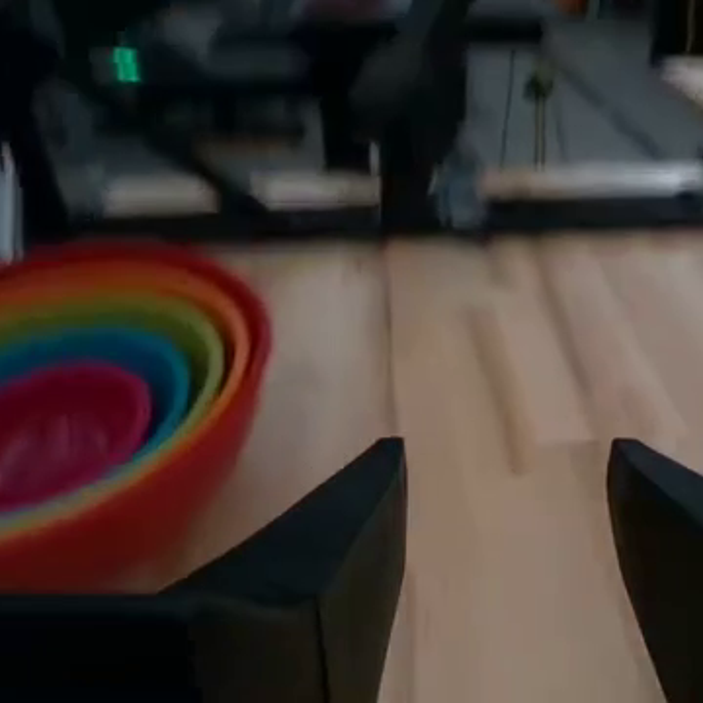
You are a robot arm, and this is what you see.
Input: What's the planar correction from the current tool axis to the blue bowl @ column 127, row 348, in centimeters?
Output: Left 20.0 centimeters and down 7.5 centimeters.
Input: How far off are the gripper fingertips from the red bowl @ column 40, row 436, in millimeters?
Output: ~351 millimeters.
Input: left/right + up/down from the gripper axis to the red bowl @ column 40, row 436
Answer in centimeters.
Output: Left 24.2 centimeters and down 11.6 centimeters.
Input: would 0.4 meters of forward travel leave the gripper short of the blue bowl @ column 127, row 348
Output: No.
